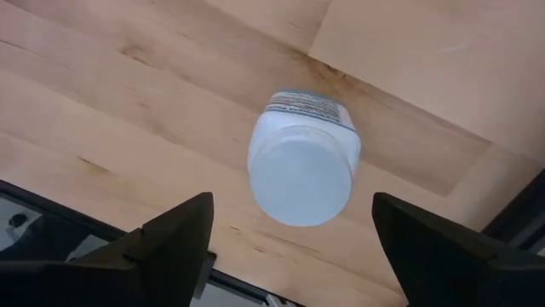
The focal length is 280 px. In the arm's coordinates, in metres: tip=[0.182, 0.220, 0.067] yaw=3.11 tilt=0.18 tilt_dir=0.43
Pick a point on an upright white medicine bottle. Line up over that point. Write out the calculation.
Upright white medicine bottle: pixel (301, 167)
Going straight down, the gripper lands at: (296, 202)
Gap right in the image ≈ 0.001 m
Gap up in the image ≈ 0.020 m
Image right, in the arm's axes = (cos(yaw), sin(yaw)) = (cos(3.11), sin(3.11)) = (-1.000, 0.032)
Image up, in the arm's axes = (-sin(yaw), cos(yaw)) = (-0.032, -1.000)
Move = gap right · image right + gap up · image up = 0.001 · (-1.000, 0.032) + 0.020 · (-0.032, -1.000) = (-0.002, -0.020) m
Goal = tip + move = (0.182, 0.220) + (-0.002, -0.020) = (0.180, 0.200) m
Length of the move = √((-0.002)² + (-0.020)²) = 0.02010 m
Lined up before the move (within 0.02 m)? 0.02010 ≥ 0.02, so no
